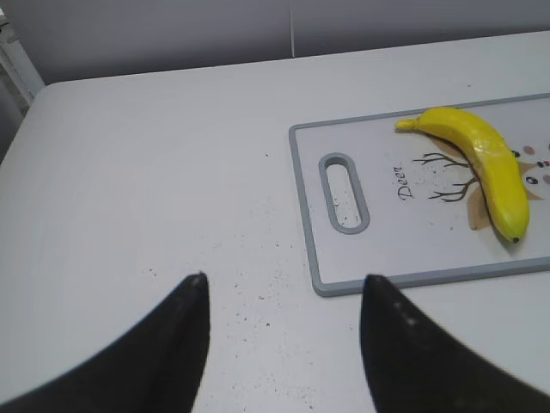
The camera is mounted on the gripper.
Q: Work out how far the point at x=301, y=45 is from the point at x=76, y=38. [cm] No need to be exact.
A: 33 cm
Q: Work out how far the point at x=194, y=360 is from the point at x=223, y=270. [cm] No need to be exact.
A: 31 cm
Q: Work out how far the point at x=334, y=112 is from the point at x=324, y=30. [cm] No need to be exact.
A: 18 cm
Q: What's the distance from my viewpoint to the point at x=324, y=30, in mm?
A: 645 mm
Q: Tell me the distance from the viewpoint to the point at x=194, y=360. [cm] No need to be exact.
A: 10 cm
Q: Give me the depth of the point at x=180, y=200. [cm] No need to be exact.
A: 47 cm
